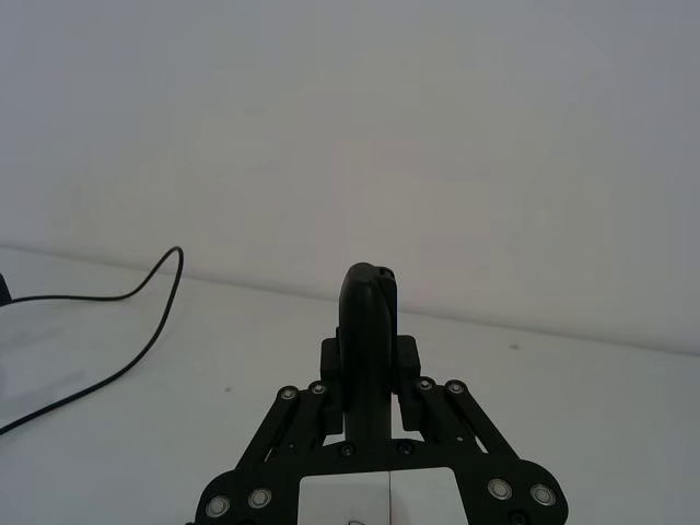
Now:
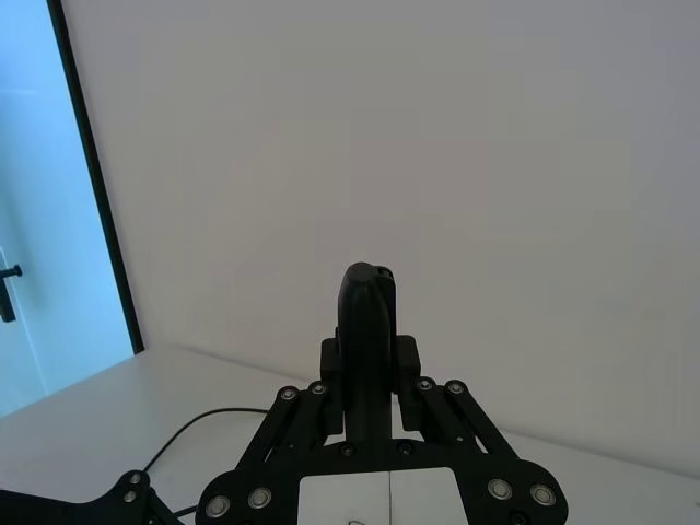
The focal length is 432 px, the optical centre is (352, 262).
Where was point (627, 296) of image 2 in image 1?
[474, 157]
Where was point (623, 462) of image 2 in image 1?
[459, 319]
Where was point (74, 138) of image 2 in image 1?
out of view
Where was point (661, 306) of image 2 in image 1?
[502, 167]
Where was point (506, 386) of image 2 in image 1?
[359, 257]
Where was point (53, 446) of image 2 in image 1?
out of view
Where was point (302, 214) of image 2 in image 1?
[130, 60]
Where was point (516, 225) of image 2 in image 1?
[375, 78]
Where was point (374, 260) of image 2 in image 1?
[220, 120]
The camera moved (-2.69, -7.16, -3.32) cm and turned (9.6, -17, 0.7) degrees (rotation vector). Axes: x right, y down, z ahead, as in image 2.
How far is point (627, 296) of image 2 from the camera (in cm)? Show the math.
Match in image 1: (474, 157)
Lens distortion: small
Without the rotation = (474, 157) rotated by (-9.6, 17, -0.7) degrees = (623, 220)
Shift in y = 220 - 296 = -76 px
Pixels from centre = 220 - 262 = -42 px
Depth = (focal length * move down - pixels from centre * move ahead) / shift = (432 * (-7.16) - (-42) * (-3.32)) / (-76) = (-3093.12 - 139.44) / (-76) = -3232.56 / (-76) = 42.5 cm
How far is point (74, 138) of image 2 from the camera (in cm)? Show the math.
Match in image 1: out of view, so can't triangulate
Estimated depth: about 85.0 cm
